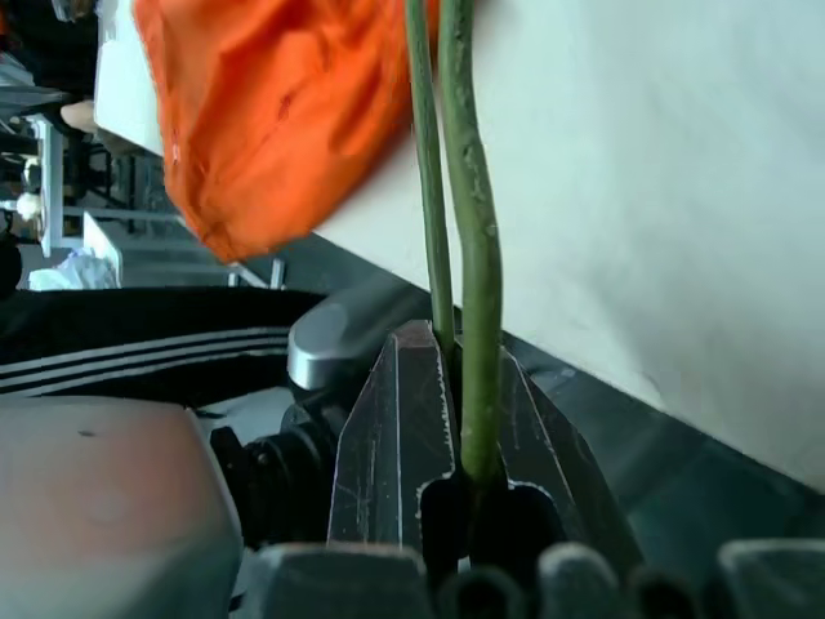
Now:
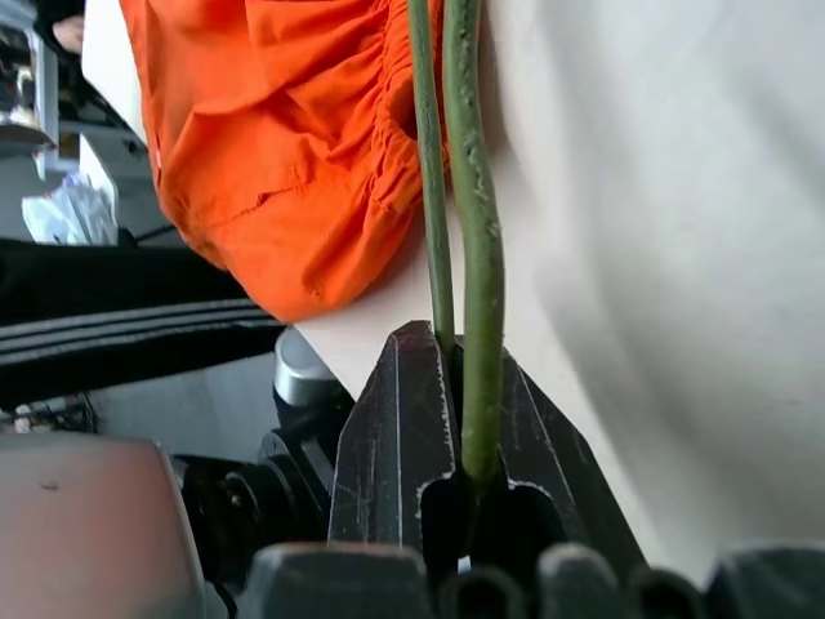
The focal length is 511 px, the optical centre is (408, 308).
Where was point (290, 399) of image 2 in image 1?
[306, 382]
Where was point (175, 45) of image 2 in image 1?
[191, 37]
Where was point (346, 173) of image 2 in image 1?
[358, 52]
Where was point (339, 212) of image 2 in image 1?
[355, 78]
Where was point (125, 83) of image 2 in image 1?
[139, 109]
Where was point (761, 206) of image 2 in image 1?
out of view
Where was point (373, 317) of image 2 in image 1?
[389, 186]
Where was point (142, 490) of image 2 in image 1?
[172, 438]
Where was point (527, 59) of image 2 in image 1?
out of view
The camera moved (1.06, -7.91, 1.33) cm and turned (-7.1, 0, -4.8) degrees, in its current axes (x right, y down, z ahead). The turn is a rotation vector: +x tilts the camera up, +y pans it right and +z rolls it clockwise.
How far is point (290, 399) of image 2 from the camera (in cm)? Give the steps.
In image 1: (306, 382)
Lens distortion: small
Corrected for the turn = (306, 382) rotated by (7.1, 0, 4.8) degrees = (304, 310)
Shift in y = 310 - 399 = -89 px
Pixels from centre = 310 - 308 = 2 px
Depth = (focal length * move down - pixels from centre * move ahead) / shift = (511 * (-7.91) - 2 * 1.33) / (-89) = (-4042.01 - 2.66) / (-89) = -4044.67 / (-89) = 45.4 cm
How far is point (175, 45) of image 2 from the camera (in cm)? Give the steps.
In image 1: (191, 37)
Lens distortion: small
Corrected for the turn = (191, 37) rotated by (7.1, 0, 4.8) degrees = (201, -70)
Shift in y = -70 - 45 = -115 px
Pixels from centre = -70 - 308 = -378 px
Depth = (focal length * move down - pixels from centre * move ahead) / shift = (511 * (-7.91) - (-378) * 1.33) / (-115) = (-4042.01 - (-502.74)) / (-115) = -3539.27 / (-115) = 30.8 cm
